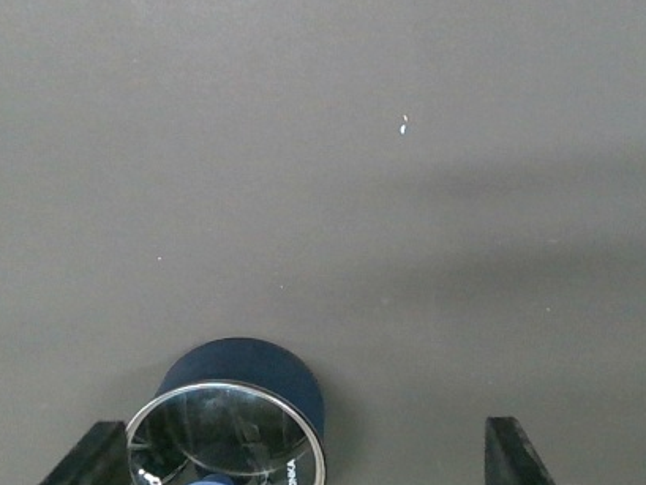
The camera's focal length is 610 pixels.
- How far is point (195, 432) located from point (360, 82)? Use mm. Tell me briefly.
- distance from point (195, 432) to point (360, 82) is roughly 322 mm
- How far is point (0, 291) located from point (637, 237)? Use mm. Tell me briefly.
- distance from point (0, 291) to point (637, 237) is roughly 569 mm
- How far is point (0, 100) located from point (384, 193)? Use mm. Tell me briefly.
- distance from point (0, 100) to point (384, 193) is roughly 326 mm
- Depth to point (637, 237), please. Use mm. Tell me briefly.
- The camera is separated from point (637, 237) by 519 mm.
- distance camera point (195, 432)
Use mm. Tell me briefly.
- Point (195, 432) lies at roughly 525 mm from the camera.
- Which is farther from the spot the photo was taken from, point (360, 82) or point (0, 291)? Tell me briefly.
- Given point (360, 82) and point (0, 291), the farther one from the lens is point (0, 291).
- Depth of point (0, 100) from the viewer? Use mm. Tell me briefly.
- Point (0, 100) has a depth from the camera of 508 mm.
